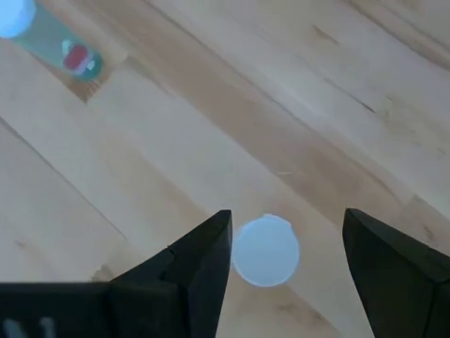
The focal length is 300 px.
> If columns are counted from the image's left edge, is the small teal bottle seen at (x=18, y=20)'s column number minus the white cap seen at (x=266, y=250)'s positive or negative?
Negative
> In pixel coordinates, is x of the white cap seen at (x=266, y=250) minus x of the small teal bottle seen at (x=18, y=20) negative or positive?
Positive
